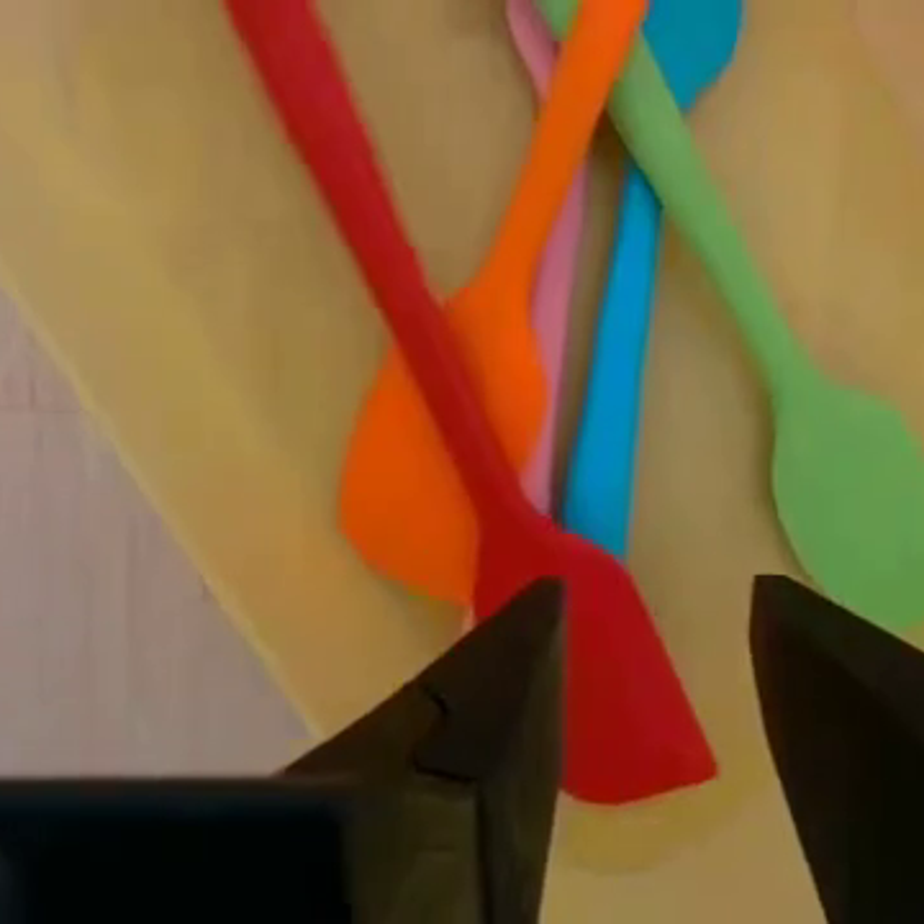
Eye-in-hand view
Q1. Say someone nudges the green spatula at (794, 381) straight toward the middle of the picture. Would it slide left or right?
A1. left

Q2. A hand reaching in from which edge of the photo is more likely to knock the green spatula at (794, 381), left or right?
A2. right

